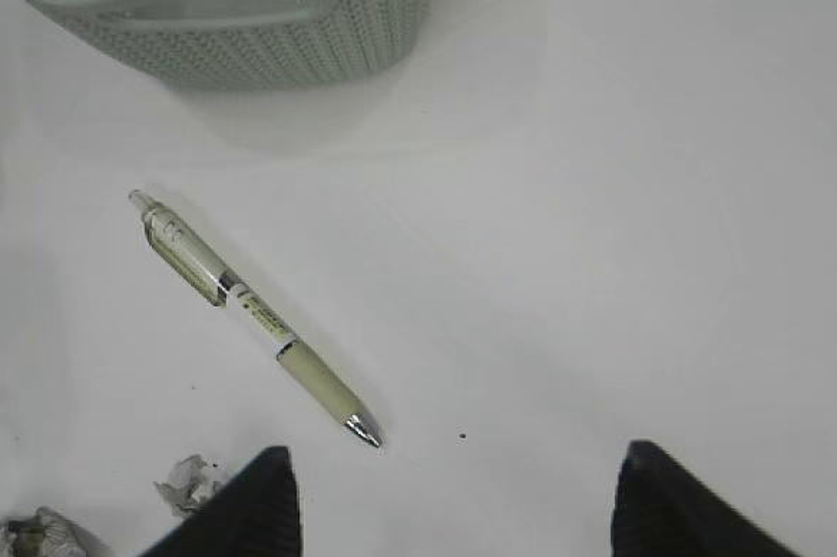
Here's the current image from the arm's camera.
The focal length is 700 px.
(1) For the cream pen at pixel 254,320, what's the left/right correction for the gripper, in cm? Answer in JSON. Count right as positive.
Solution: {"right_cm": -7.7}
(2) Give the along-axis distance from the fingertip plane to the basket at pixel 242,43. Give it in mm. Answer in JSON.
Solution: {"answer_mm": 161}
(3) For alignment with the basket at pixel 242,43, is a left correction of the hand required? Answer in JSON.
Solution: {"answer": true}
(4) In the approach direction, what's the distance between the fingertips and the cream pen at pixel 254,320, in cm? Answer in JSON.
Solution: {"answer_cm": 16.0}
